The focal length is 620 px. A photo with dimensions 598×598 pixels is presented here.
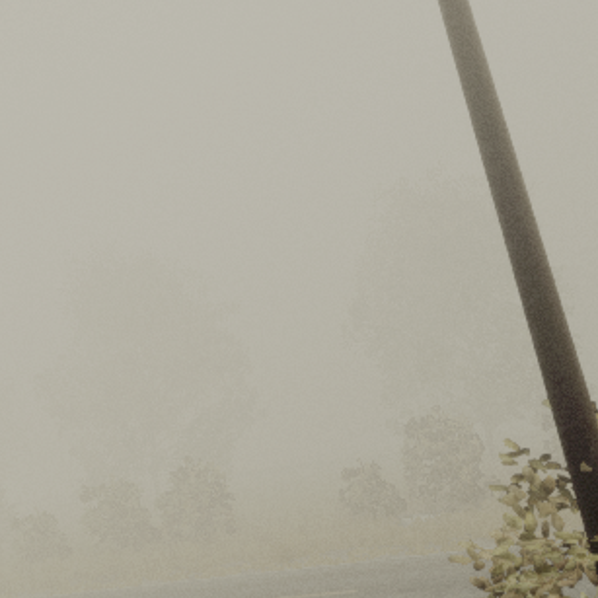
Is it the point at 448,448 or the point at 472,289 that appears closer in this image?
the point at 448,448

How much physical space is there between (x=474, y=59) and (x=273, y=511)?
2796 cm

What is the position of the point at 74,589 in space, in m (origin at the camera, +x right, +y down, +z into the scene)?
(-6.64, 8.32, 19.41)

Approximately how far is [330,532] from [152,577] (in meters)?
6.29

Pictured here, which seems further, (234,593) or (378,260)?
(378,260)

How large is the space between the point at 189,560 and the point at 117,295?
28.6 meters

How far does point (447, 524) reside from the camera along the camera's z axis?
20.7m

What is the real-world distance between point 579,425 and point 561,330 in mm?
637

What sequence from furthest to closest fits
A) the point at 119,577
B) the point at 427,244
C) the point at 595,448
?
1. the point at 427,244
2. the point at 119,577
3. the point at 595,448

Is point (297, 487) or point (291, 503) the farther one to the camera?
point (297, 487)

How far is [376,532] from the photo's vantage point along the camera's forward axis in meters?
20.4

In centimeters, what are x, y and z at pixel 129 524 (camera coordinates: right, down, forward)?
(-639, 820, 2443)

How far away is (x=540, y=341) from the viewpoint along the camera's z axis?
468 centimetres

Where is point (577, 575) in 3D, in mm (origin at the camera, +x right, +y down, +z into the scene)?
(1876, 1824, 4732)

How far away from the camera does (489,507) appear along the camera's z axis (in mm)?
23093

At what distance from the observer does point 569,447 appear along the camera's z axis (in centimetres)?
456

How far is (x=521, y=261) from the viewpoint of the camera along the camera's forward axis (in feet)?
15.6

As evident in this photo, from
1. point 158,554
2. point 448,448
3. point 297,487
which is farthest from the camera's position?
point 297,487

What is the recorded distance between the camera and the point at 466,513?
21.9m

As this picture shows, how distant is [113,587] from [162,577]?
142 cm
